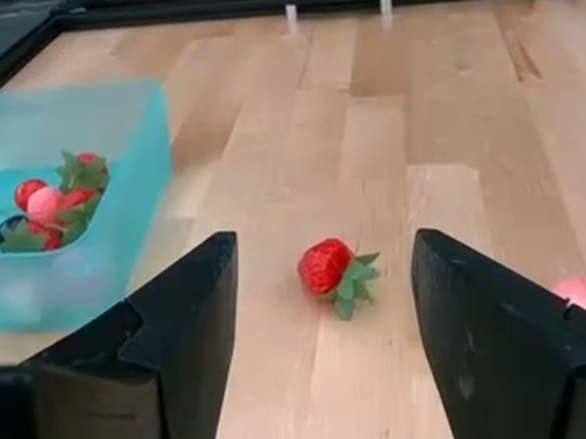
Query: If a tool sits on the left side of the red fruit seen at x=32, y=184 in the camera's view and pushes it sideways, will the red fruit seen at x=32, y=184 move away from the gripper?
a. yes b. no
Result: b
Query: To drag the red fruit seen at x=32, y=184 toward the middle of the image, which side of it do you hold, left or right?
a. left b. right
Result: b
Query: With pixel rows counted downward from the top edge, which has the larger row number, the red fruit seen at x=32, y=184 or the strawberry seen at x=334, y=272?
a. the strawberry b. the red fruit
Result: a
